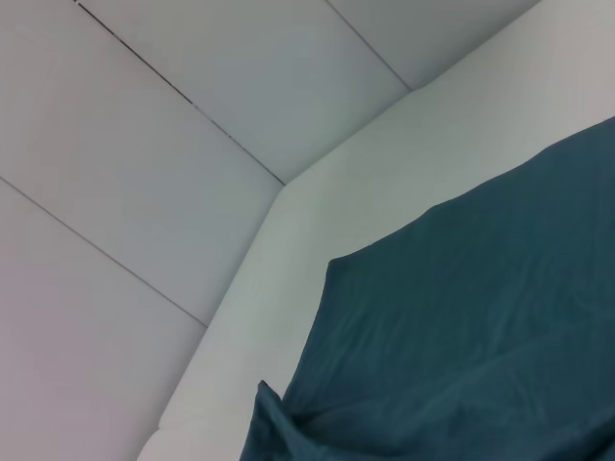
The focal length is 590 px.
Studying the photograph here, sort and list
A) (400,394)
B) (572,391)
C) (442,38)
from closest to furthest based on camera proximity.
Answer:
(572,391) < (400,394) < (442,38)

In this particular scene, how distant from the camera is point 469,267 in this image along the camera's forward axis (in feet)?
1.777

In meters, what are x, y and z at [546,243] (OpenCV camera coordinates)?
(0.193, 0.011, 0.480)

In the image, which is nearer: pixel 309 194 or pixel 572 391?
pixel 572 391

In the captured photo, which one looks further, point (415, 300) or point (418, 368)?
point (415, 300)

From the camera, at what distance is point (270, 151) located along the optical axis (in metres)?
1.216

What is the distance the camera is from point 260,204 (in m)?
1.221

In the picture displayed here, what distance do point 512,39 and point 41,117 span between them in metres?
0.758

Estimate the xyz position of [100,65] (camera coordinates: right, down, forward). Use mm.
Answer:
(-384, -306, 1113)

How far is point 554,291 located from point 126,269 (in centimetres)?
75.4

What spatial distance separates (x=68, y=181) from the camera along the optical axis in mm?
1007

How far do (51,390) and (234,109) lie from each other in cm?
60.1

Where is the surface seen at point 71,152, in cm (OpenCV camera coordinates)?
(-40.3, -13.3, 102.7)

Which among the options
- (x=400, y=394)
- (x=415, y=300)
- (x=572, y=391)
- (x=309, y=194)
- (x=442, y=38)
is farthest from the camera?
(x=309, y=194)

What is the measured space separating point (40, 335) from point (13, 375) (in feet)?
0.224

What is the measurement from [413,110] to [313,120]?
0.237 metres

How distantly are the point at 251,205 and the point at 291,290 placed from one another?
0.394 meters

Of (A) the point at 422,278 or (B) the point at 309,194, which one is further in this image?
(B) the point at 309,194

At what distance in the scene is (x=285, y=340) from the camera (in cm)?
75.2

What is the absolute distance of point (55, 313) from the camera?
0.918 m

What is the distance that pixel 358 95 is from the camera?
1050 mm

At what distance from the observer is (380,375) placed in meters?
0.538

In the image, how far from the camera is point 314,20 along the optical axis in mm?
975
